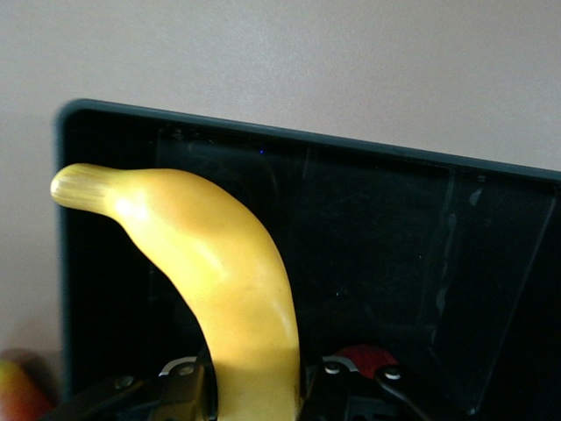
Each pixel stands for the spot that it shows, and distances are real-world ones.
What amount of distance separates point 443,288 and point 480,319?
49 mm

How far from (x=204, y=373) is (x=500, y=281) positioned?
0.264 metres

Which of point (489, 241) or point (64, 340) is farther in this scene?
point (489, 241)

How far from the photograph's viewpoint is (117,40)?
8.60 inches

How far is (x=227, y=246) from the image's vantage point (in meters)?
0.113

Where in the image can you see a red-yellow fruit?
(13, 389)

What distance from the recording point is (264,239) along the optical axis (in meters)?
0.122

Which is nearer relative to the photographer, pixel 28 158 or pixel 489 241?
pixel 28 158

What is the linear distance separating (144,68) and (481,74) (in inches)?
9.06

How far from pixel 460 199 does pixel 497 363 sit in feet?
0.529

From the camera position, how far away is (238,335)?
11.3 cm

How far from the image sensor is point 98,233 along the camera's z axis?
0.571ft

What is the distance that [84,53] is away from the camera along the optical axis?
220 millimetres

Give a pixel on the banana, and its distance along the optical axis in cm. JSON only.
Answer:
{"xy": [219, 263], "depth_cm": 11.2}

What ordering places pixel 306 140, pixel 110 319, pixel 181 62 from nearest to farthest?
pixel 306 140, pixel 110 319, pixel 181 62

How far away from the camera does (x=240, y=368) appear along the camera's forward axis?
11.4 centimetres

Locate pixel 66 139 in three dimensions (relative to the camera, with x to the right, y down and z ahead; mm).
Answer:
(-87, -30, 135)

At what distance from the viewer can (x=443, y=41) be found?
22.6cm

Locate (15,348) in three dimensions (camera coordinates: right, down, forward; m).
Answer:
(-0.223, 0.112, 0.281)

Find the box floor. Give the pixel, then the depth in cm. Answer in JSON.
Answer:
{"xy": [394, 246], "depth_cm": 26.9}
